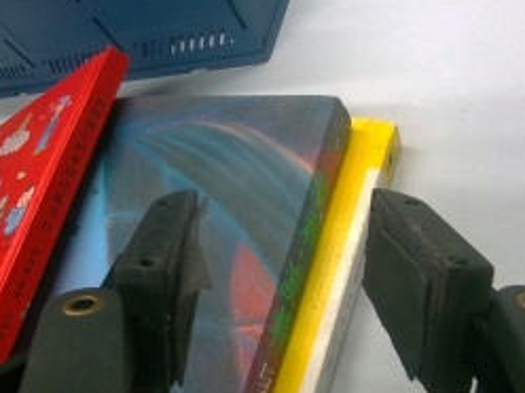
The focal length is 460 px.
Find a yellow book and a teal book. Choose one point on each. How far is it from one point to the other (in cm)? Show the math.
Yellow book: at (373, 148), depth ≈ 16.4 cm
Teal book: at (250, 148), depth ≈ 16.3 cm
Difference across the image ≈ 4.4 cm
Depth difference = 16.4 - 16.3 = 0.1 cm
Straight-line distance = √(difference across the image² + depth difference²) = √(4.4² + 0.1²) = 4.4 cm
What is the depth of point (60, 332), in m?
0.061
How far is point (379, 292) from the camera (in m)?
0.092
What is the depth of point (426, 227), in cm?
8.1
